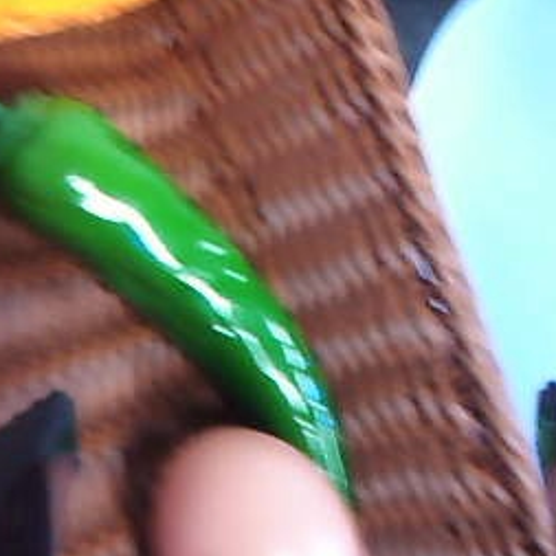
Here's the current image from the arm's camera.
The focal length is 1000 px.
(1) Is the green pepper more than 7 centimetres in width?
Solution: No.
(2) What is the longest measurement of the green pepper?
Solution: 11 centimetres.
